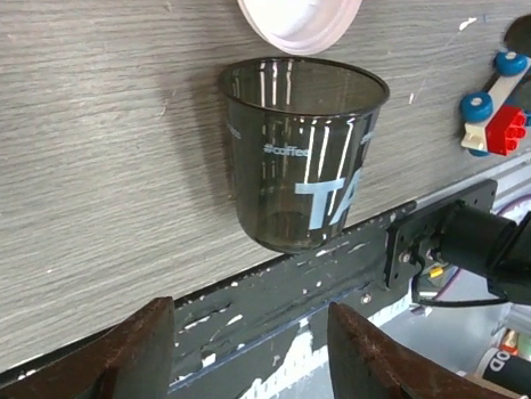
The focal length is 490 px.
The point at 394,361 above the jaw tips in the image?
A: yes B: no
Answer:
B
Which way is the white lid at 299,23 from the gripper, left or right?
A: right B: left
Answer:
A
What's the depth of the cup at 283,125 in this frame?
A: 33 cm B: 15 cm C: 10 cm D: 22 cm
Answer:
D
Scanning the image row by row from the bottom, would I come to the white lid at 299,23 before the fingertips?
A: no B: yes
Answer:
A
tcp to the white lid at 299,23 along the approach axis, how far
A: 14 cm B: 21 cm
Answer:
B
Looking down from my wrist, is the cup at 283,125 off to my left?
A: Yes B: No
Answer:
B
